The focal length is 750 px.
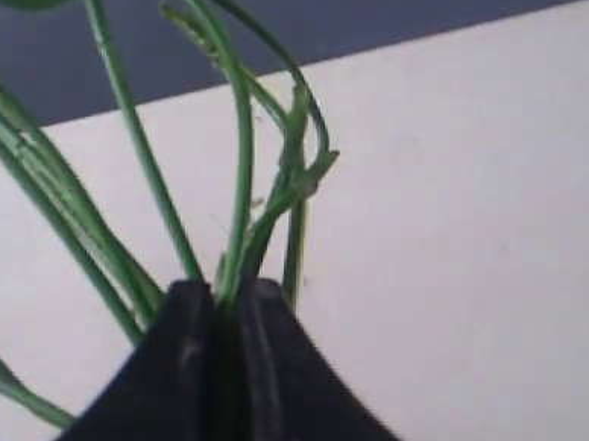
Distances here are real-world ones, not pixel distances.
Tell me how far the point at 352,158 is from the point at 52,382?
0.746 feet

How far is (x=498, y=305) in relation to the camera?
40.9 centimetres

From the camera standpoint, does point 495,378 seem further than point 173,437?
Yes

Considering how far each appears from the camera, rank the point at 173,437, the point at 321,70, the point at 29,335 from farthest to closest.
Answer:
the point at 321,70
the point at 29,335
the point at 173,437

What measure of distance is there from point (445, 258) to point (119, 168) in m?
0.234

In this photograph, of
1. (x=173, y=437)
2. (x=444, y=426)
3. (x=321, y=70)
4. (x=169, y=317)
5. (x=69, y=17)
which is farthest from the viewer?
(x=69, y=17)

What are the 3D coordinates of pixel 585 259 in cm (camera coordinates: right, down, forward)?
(15.2, 1.9, 41.6)

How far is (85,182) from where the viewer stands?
0.523 m

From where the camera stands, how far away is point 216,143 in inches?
20.50

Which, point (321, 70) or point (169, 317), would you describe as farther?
point (321, 70)

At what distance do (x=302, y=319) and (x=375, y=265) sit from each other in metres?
0.052

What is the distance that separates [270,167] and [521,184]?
0.506 ft

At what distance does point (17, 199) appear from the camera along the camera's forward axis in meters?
0.527

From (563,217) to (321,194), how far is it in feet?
0.453

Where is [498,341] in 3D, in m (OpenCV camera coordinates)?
(0.101, 0.059, 0.397)

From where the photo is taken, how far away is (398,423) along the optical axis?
1.249 feet

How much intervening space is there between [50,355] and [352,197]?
8.01 inches

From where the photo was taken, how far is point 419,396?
0.387 metres

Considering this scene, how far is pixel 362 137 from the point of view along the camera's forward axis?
498mm

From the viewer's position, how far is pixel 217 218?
478mm

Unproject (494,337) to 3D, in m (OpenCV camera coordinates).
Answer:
(0.099, 0.058, 0.398)

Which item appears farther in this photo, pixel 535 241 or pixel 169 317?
pixel 535 241

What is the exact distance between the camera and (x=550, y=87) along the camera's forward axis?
0.495 meters
